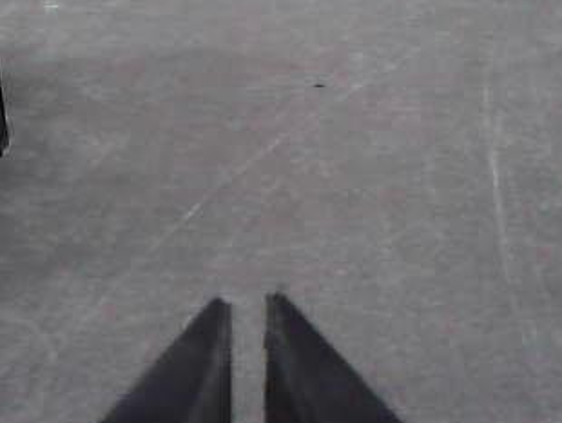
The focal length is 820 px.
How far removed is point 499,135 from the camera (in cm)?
42.7

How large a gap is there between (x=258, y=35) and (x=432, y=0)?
0.470 feet

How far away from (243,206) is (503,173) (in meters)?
0.129

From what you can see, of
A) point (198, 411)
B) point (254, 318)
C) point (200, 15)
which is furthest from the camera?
point (200, 15)

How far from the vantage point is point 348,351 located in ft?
0.975

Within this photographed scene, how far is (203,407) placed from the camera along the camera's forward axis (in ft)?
0.303

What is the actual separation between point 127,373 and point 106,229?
0.261ft

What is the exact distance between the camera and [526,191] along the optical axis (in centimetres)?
38.8

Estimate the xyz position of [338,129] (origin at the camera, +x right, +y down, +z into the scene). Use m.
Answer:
(0.029, -0.042, 0.421)

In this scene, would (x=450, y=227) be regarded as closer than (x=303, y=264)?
No

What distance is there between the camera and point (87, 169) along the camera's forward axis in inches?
14.81

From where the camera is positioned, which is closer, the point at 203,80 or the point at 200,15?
the point at 203,80

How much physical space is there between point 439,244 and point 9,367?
0.582 ft

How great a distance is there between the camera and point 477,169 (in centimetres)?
40.0

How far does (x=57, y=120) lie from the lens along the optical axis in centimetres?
40.9

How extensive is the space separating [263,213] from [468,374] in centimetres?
11.1

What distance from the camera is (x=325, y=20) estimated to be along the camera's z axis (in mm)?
533

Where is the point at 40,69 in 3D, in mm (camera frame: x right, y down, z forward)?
(-135, -79, 452)

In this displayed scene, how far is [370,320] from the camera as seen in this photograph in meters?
0.311

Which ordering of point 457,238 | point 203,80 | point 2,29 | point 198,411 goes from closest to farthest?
point 198,411, point 457,238, point 203,80, point 2,29

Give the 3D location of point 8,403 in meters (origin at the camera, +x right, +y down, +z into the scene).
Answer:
(-0.087, 0.061, 0.267)

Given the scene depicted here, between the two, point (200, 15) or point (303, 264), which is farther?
point (200, 15)

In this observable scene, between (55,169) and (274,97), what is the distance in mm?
130
